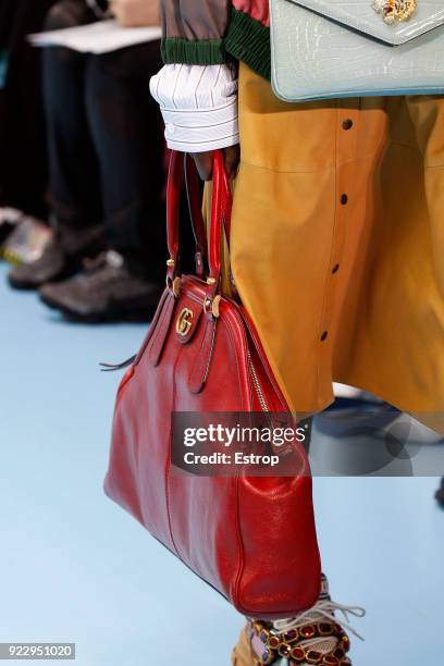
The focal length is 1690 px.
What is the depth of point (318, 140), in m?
1.939
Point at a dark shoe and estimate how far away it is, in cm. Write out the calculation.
Location: (103, 293)
Edge pixels: (39, 293), (161, 292)
Size in the image = √((161 − 39)² + (293 − 292)²) = 122 px
True size ≈ 23.7 cm
Depth = focal length × true size / size in the image = 1690 × 23.7 / 122 = 328.3 cm
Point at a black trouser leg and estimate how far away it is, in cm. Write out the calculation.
Location: (130, 153)
Edge pixels: (119, 51), (147, 275)
Size in the image = √((147 − 119)² + (275 − 51)²) = 226 px
True size ≈ 43.3 cm
Depth = focal length × true size / size in the image = 1690 × 43.3 / 226 = 323.8 cm
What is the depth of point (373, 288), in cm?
210.4
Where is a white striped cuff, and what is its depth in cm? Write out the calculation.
Location: (201, 127)
Edge pixels: (165, 131), (237, 124)
Size in the image = √((237 − 165)² + (131 − 124)²) = 72 px
True size ≈ 8.2 cm
Depth = focal length × true size / size in the image = 1690 × 8.2 / 72 = 192.5 cm
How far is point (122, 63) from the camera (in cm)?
312.9
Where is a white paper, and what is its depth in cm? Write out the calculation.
Location: (96, 37)
Edge pixels: (28, 39), (161, 34)
Size in the image = √((161 − 28)² + (39 − 34)²) = 133 px
True size ≈ 24.8 cm
Depth = focal length × true size / size in the image = 1690 × 24.8 / 133 = 315.1 cm
